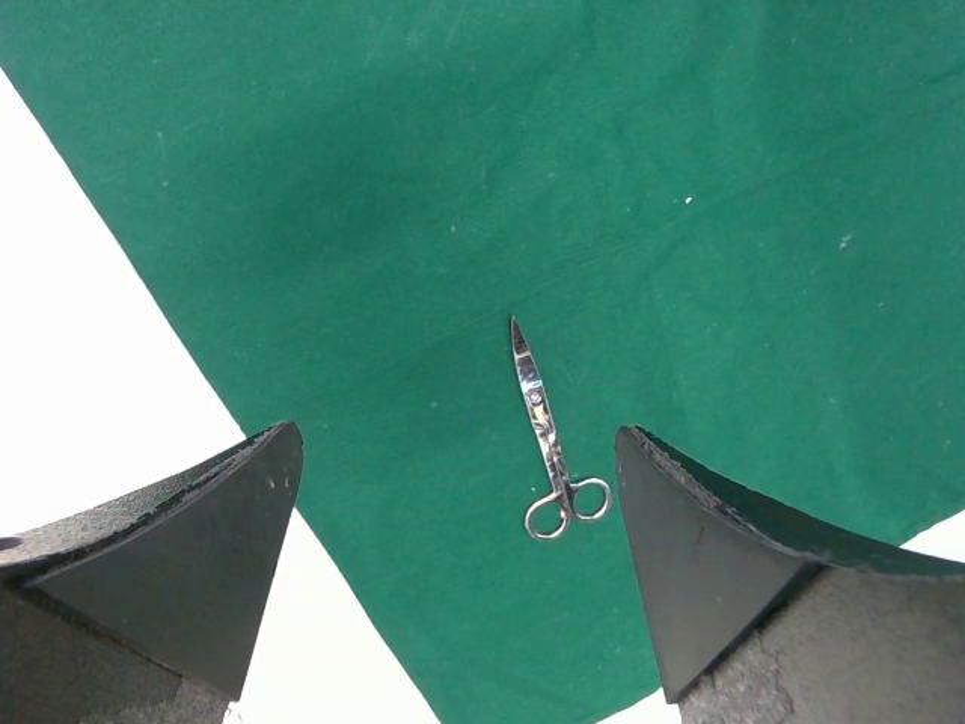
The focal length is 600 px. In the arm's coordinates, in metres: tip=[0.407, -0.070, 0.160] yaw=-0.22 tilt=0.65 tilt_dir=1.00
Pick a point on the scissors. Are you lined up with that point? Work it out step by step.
Scissors: pixel (531, 383)
Where the gripper would land if lowered vertically: (397, 322)
Error right in the image ≈ 0.068 m
Error up in the image ≈ -0.036 m
Image right, in the arm's axes = (cos(yaw), sin(yaw)) = (cos(-0.22), sin(-0.22)) = (0.976, -0.218)
Image up, in the arm's axes = (-sin(yaw), cos(yaw)) = (0.218, 0.976)
Move = error right × image right + error up × image up = 0.068 × (0.976, -0.218) + (-0.036) × (0.218, 0.976) = (0.059, -0.050) m
New position = tip + move = (0.407, -0.070) + (0.059, -0.050) = (0.466, -0.120) m
Length of the move = √(0.059² + (-0.050)²) = 0.077 m
Lined up (within 0.02 m)? 0.077 ≥ 0.02, so no
